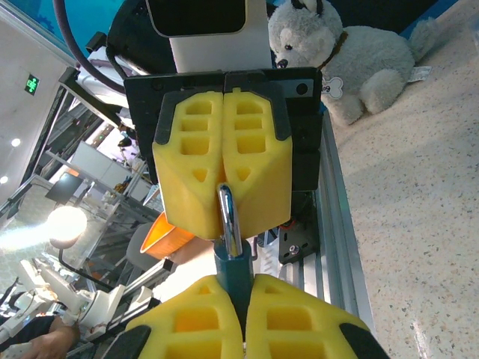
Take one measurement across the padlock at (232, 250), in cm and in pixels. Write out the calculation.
Physical size ≈ 4.1 cm
Edge pixels: (224, 185), (243, 336)
Size in pixels = √((243 − 224)² + (336 − 185)²) = 152 px
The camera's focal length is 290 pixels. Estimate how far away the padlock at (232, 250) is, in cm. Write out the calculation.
Depth = focal length × physical size ÷ size in pixels = 290 × 4.1 ÷ 152 = 7.8 cm
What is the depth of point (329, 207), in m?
0.429
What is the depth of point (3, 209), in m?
3.187
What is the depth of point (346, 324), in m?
0.062
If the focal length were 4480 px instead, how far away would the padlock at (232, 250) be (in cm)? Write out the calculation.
Depth = focal length × physical size ÷ size in pixels = 4480 × 4.1 ÷ 152 = 120.8 cm
